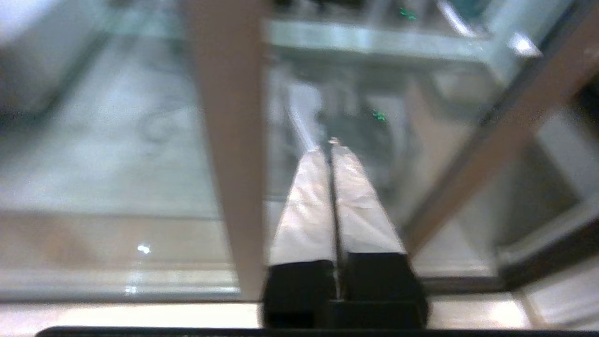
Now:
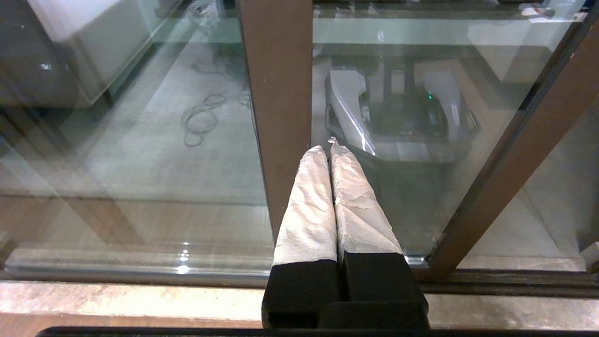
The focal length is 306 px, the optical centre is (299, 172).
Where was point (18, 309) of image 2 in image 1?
out of view
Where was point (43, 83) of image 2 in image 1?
out of view
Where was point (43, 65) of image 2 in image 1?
out of view
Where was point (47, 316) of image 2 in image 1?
out of view
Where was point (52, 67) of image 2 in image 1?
out of view
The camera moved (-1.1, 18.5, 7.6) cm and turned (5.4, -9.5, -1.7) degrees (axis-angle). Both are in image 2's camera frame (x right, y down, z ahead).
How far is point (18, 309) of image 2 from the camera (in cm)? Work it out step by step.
Same point in image 1: out of view, so can't triangulate
Depth by eye ≈ 107.8 cm
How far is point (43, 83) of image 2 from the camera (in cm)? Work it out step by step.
Same point in image 1: out of view, so can't triangulate
Depth by eye ≈ 47.8 cm
